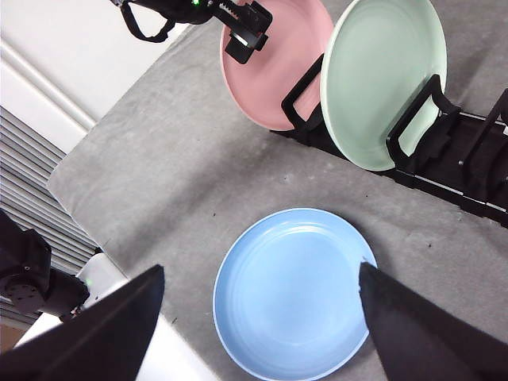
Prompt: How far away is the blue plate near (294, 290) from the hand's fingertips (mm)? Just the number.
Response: 316

